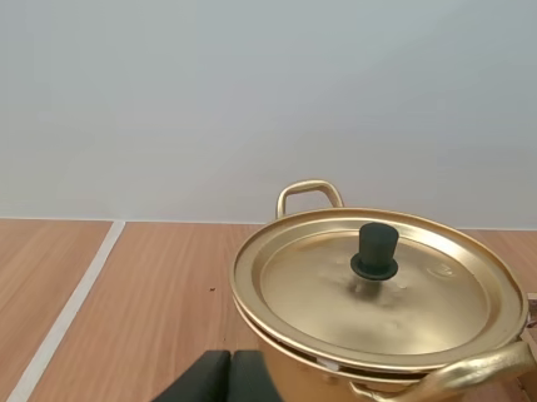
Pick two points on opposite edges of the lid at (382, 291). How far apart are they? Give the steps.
Actual span: about 16.5 cm
Edges: (233, 270), (527, 312)
Span in the image = sqrt((527 - 233)^2 + (312 - 270)^2) = 297 px
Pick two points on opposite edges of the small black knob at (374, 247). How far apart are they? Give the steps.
Actual span: about 3.3 cm
Edges: (373, 280), (375, 223)
Span in the image = sqrt((375 - 373)^2 + (280 - 223)^2) = 57 px
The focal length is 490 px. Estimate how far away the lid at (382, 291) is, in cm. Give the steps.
Depth = focal length * actual span / span in the image = 490 * 16.5 / 297 = 27.2 cm
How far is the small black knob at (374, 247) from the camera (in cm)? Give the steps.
Depth = focal length * actual span / span in the image = 490 * 3.3 / 57 = 28.4 cm
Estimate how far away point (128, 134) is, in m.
0.451
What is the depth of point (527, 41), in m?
0.413
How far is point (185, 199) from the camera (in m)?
0.485
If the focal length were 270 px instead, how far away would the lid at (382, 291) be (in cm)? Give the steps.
Depth = focal length * actual span / span in the image = 270 * 16.5 / 297 = 15.0 cm
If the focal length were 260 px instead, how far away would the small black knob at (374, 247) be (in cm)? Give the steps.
Depth = focal length * actual span / span in the image = 260 * 3.3 / 57 = 15.1 cm
